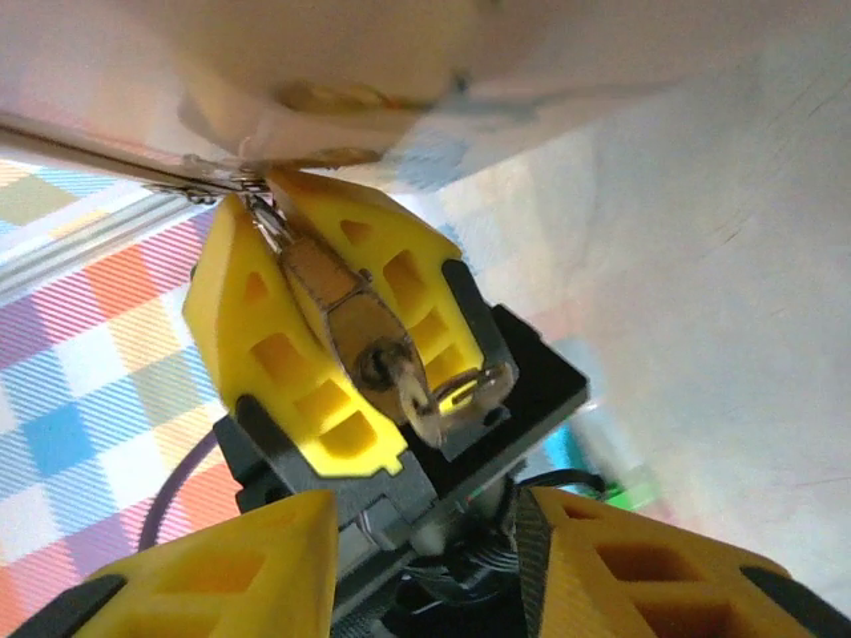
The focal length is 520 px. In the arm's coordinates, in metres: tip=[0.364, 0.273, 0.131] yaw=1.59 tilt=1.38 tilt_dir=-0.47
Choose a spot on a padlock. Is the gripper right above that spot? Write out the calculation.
Padlock: at (349, 314)
Where the gripper would land: right of the image
Offset right in the image ≈ -0.037 m
Offset up in the image ≈ 0.013 m
Image right, in the arm's axes = (cos(yaw), sin(yaw)) = (cos(1.59), sin(1.59)) = (-0.019, 1.000)
Image up, in the arm's axes = (-sin(yaw), cos(yaw)) = (-1.000, -0.019)
Move = offset right · image right + offset up · image up = -0.037 · (-0.019, 1.000) + 0.013 · (-1.000, -0.019) = (-0.012, -0.037) m
Goal = tip + move = (0.364, 0.273) + (-0.012, -0.037) = (0.352, 0.236) m
Length of the move = √((-0.012)² + (-0.037)²) = 0.039 m
Lined up (within 0.02 m)? 0.039 ≥ 0.02, so no
